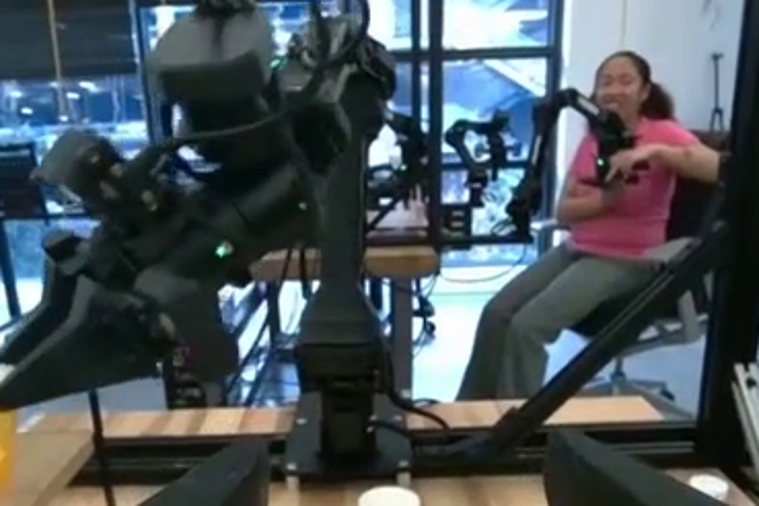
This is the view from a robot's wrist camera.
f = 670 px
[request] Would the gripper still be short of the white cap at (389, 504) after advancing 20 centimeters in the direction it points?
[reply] yes
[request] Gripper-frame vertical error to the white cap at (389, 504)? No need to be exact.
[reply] down: 22 centimeters
